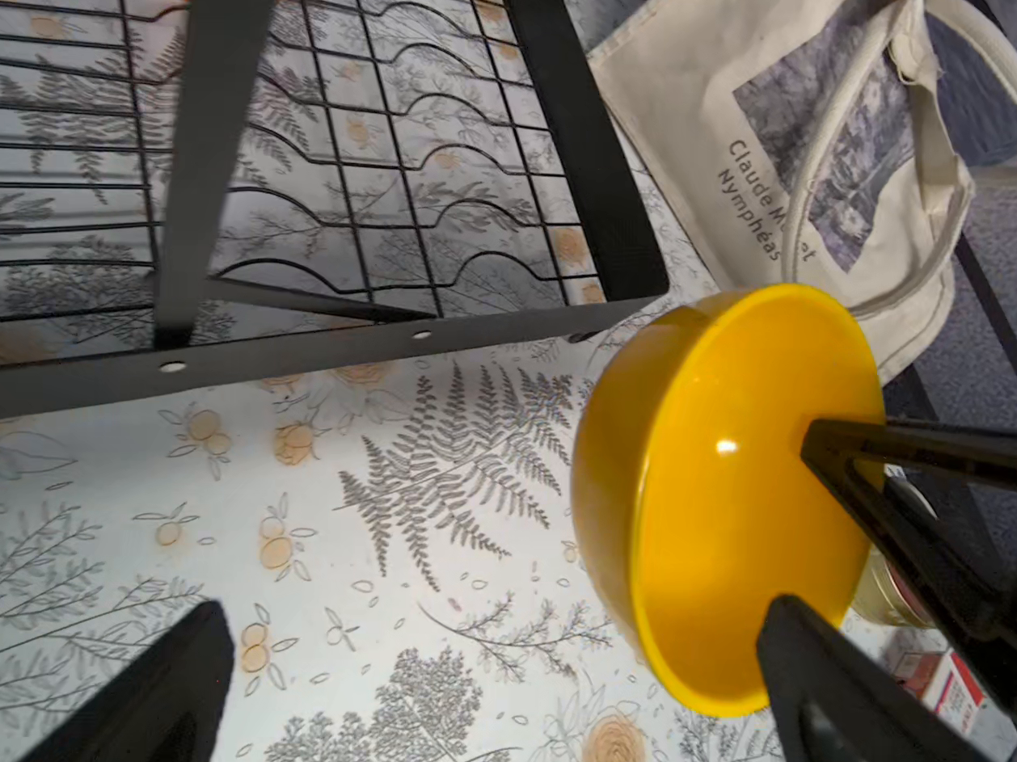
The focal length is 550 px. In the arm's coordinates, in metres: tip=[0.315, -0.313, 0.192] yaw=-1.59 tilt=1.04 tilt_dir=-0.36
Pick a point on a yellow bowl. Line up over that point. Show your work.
Yellow bowl: at (715, 488)
Spot straight below the gripper: (286, 617)
Error right in the image ≈ 0.109 m
Error up in the image ≈ 0.038 m
Image right, in the arm's axes = (cos(yaw), sin(yaw)) = (cos(-1.59), sin(-1.59)) = (-0.019, -1.000)
Image up, in the arm's axes = (-sin(yaw), cos(yaw)) = (1.000, -0.019)
Move = error right * image right + error up * image up = 0.109 * (-0.019, -1.000) + 0.038 * (1.000, -0.019) = (0.036, -0.110) m
Target = tip + move = (0.315, -0.313) + (0.036, -0.110) = (0.351, -0.423) m
Length of the move = sqrt(0.036^2 + (-0.110)^2) = 0.116 m
Lined up before moving (within 0.02 m)? 0.116 >= 0.02, so no
